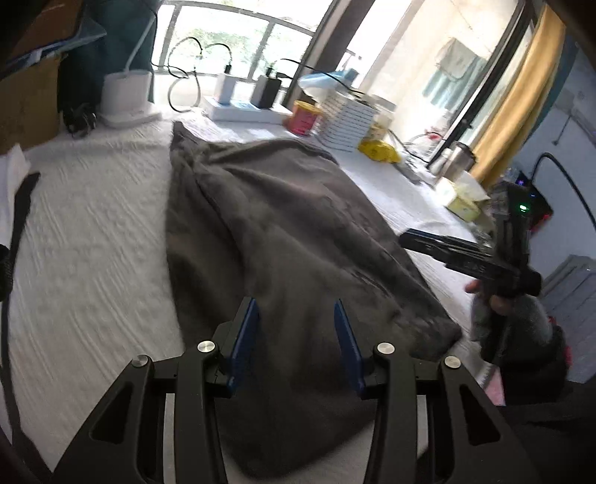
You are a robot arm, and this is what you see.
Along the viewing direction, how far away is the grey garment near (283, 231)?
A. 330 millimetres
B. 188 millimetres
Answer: B
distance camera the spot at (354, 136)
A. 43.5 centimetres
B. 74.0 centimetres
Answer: A
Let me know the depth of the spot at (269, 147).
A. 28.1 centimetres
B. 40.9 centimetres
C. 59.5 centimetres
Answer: A
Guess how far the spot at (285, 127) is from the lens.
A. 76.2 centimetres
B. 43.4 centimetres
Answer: B
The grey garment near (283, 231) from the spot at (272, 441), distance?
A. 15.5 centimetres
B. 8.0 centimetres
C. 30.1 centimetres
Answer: A
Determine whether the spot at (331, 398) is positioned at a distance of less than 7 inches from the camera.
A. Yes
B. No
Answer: A
